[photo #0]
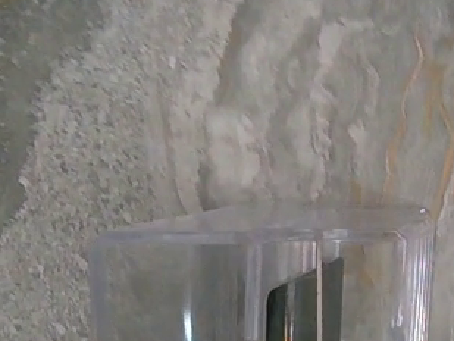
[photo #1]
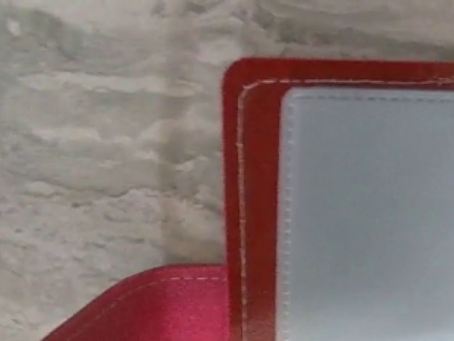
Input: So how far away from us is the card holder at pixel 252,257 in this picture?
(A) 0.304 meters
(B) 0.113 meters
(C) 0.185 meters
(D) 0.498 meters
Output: (B) 0.113 meters
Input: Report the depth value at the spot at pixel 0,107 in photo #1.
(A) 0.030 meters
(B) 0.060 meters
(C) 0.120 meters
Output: (C) 0.120 meters
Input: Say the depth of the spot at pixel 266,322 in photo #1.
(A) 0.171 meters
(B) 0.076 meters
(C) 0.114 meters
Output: (C) 0.114 meters
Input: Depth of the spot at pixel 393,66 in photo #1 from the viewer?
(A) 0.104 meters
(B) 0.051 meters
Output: (A) 0.104 meters
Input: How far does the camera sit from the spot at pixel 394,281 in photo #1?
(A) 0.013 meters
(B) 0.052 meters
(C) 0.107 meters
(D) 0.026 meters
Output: (C) 0.107 meters
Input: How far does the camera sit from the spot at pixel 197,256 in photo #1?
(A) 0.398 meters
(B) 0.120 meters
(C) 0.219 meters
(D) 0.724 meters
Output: (B) 0.120 meters
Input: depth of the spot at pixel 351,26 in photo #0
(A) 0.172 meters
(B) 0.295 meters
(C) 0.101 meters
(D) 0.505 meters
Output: (A) 0.172 meters
